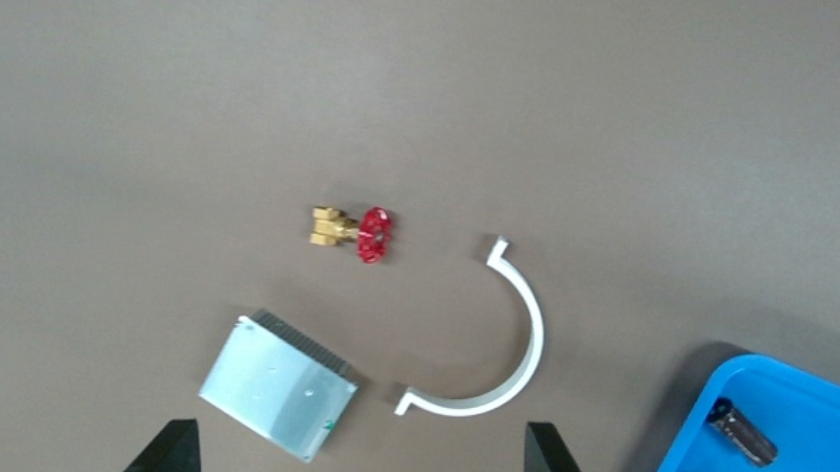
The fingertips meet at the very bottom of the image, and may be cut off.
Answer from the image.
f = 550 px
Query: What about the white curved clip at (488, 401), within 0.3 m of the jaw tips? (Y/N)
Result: N
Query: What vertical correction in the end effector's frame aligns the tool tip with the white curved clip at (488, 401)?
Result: 0.121 m down
